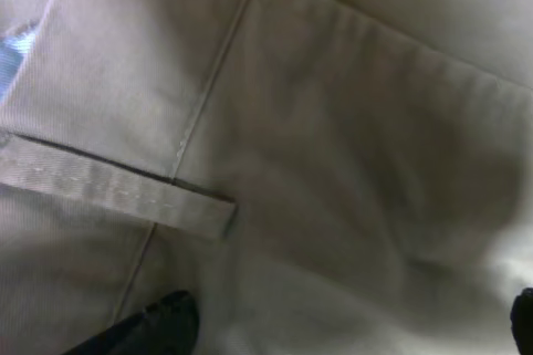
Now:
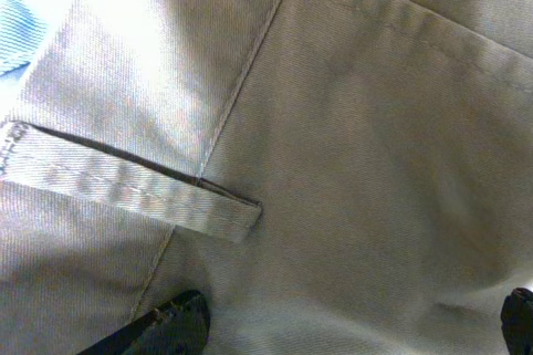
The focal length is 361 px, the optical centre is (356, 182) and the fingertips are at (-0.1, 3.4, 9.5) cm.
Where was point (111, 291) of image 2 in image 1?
[93, 291]
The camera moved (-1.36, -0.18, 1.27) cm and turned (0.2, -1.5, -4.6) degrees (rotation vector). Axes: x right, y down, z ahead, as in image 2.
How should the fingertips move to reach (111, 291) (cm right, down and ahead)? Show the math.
In image 1: (93, 291)
Lens distortion: small
With the camera's turn undone = (93, 291) rotated by (-0.2, 1.5, 4.6) degrees = (99, 270)
Disparity in y = 270 - 291 = -21 px
Pixels from centre = 270 - 182 = 88 px
Depth = (focal length * move down - pixels from centre * move ahead) / disparity = (361 * (-0.18) - 88 * 1.27) / (-21) = (-64.98 - 111.76) / (-21) = -176.74 / (-21) = 8.4 cm
Right of the camera = (x - centre x) * depth / focal length = (111 - 356) * 8.4 / 361 = -5.7 cm
Down from the camera = (y - centre y) * depth / focal length = (291 - 182) * 8.4 / 361 = 2.5 cm
From the fingertips = (right, down, depth) - fingertips = (-5.7, 2.5, 8.4) - (-0.1, 3.4, 9.5) = (-5.6, -0.9, -1.1) cm
Between the fingers? no
